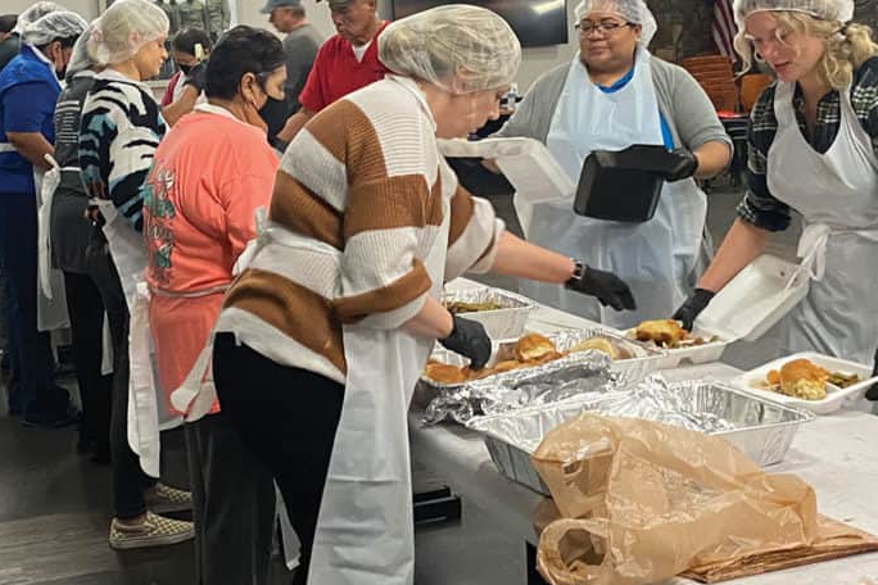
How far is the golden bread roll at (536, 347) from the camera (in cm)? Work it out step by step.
Edges: (513, 350), (555, 345)
Actual span ≈ 7.7 cm
Apparent span = sqrt((555 - 513)^2 + (350 - 345)^2) = 42 px
Focal length ≈ 1240 px
Depth = focal length * actual span / apparent span = 1240 * 7.7 / 42 = 227.3 cm
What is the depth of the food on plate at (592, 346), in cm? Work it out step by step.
Edges: (571, 347), (621, 356)
Actual span ≈ 9.3 cm
Apparent span = sqrt((621 - 571)^2 + (356 - 347)^2) = 51 px
Depth = focal length * actual span / apparent span = 1240 * 9.3 / 51 = 226.1 cm
